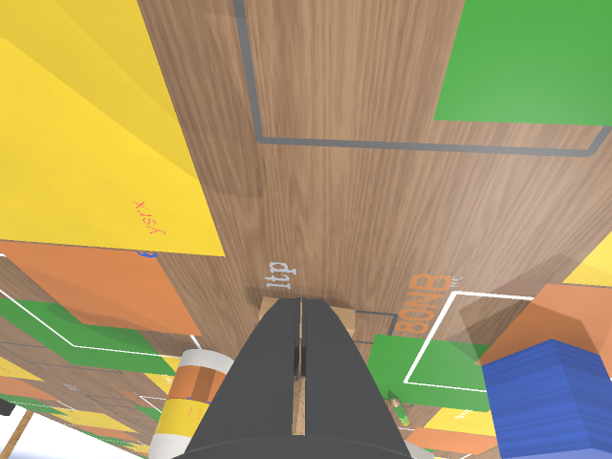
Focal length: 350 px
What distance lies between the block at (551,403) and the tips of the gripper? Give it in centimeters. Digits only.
17.8
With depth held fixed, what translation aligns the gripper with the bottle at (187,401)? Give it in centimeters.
9.6 to the left; 15.9 down
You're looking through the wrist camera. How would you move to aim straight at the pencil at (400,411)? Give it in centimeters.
9.8 to the right; 23.3 down
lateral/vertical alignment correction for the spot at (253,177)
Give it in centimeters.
2.1 to the left; 5.1 up
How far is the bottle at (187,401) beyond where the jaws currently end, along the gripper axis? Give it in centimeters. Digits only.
6.5
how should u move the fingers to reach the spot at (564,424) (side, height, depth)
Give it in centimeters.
15.2 to the right; 9.2 down; 0.6 forward
